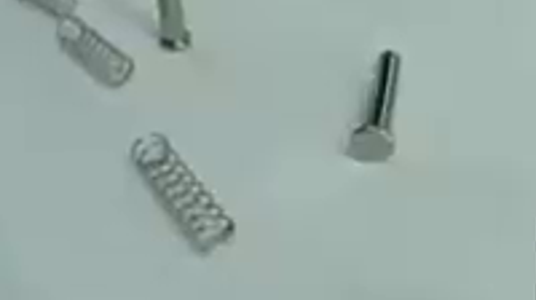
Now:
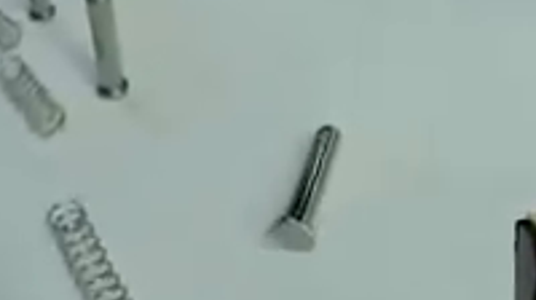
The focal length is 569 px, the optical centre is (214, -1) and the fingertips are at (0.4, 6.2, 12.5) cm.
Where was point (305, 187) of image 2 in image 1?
[379, 98]
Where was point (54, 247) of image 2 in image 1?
[140, 181]
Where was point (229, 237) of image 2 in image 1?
[312, 153]
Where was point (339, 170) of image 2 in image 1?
[402, 88]
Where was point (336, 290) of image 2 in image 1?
[403, 219]
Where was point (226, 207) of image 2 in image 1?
[303, 130]
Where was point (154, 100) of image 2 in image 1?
[214, 53]
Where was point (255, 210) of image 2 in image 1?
[331, 130]
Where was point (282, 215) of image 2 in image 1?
[359, 128]
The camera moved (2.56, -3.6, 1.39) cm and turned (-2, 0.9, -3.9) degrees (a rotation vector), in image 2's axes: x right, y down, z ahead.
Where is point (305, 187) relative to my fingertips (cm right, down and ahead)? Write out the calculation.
In image 1: (379, 98)
Lens distortion: small
Without the rotation = (379, 98) rotated by (2, -0.9, 3.9) degrees = (362, 88)
Shift in y = 88 - 187 = -99 px
Pixels from centre = 88 - (-1) = 89 px
Depth = (focal length * move down - pixels from centre * move ahead) / shift = (569 * (-3.6) - 89 * 1.39) / (-99) = (-2048.4 - 123.71) / (-99) = -2172.11 / (-99) = 21.9 cm
Right of the camera ≈ 3.7 cm
Down from the camera ≈ 7.6 cm
Offset = (right, down, depth) - fingertips = (3.7, 7.6, 21.9) - (0.4, 6.2, 12.5) = (3.3, 1.4, 9.4) cm
Would the fingertips close on that exact spot? no
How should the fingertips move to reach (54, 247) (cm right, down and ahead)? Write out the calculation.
In image 1: (140, 181)
Lens distortion: too large to triangulate
Depth by eye ≈ 20.2 cm
Right of the camera ≈ -6.3 cm
Down from the camera ≈ 9.8 cm
Offset = (right, down, depth) - fingertips = (-6.3, 9.8, 20.2) - (0.4, 6.2, 12.5) = (-6.7, 3.6, 7.7) cm
Would the fingertips close on that exact spot? no
